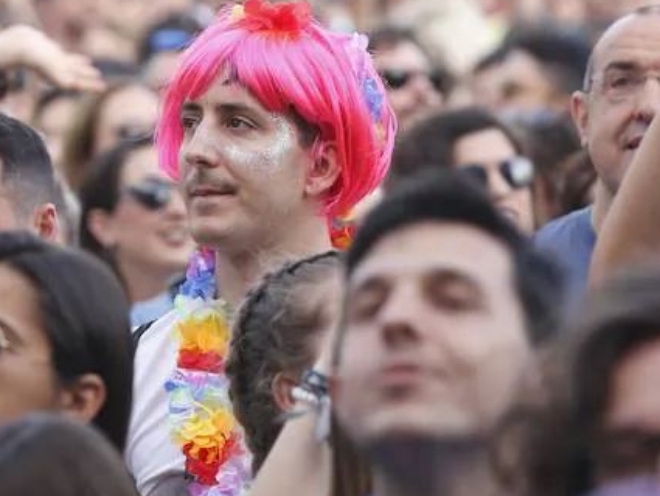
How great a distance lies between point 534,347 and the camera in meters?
7.70

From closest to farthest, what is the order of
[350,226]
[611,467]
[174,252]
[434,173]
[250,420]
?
1. [611,467]
2. [434,173]
3. [250,420]
4. [350,226]
5. [174,252]

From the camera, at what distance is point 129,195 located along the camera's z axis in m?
15.7

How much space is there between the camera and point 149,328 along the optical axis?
467 inches

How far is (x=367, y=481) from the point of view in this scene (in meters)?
8.48

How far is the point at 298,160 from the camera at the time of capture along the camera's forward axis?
11.7 metres

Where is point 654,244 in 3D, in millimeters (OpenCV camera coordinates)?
(571, -6, 10288)

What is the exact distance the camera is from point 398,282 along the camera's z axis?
7.62 m

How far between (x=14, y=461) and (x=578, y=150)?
8.89 m

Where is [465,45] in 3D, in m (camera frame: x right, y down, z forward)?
(0.57, -0.85, 24.48)

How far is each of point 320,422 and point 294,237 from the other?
3033 mm

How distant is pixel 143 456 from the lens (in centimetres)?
1115

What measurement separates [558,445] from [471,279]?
64 centimetres

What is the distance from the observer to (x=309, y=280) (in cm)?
999

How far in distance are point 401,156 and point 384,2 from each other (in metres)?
11.1

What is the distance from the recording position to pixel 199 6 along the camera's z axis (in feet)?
85.7

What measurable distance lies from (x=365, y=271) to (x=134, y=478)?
3.43 metres

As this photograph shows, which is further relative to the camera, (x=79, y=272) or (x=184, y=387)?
(x=184, y=387)

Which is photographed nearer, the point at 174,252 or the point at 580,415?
the point at 580,415

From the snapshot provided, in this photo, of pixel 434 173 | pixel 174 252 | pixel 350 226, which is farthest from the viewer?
pixel 174 252

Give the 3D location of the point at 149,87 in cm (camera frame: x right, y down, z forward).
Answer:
(-57, -51, 1850)

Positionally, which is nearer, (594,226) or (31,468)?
(31,468)

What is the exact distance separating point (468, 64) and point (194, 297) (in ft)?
39.7
